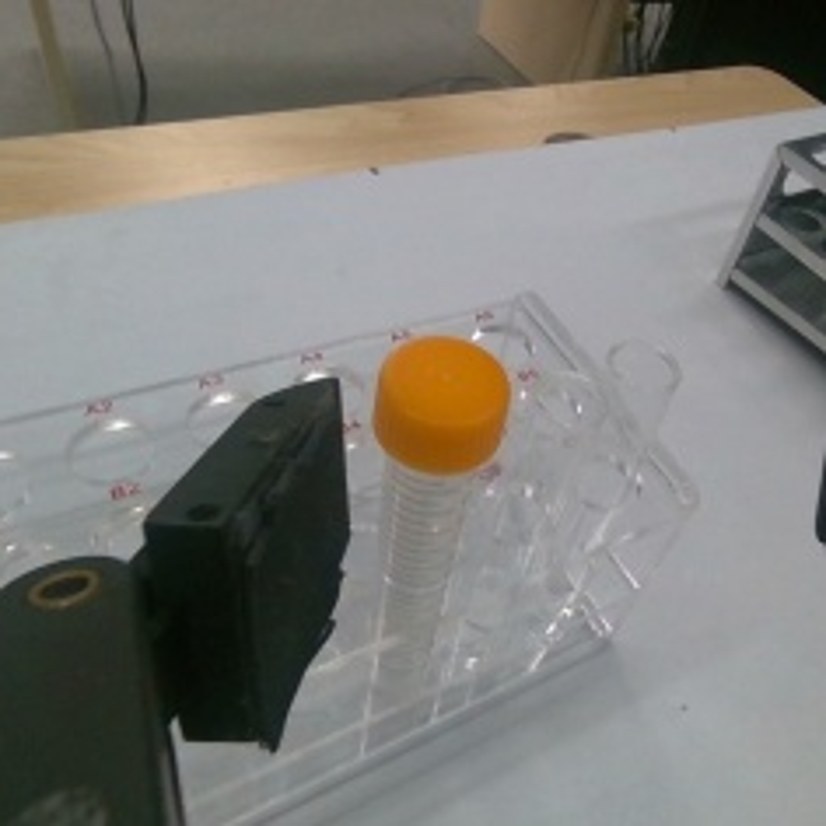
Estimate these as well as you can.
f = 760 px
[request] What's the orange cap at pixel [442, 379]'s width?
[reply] 20 millimeters
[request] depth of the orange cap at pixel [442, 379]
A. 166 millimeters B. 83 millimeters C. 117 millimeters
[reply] C
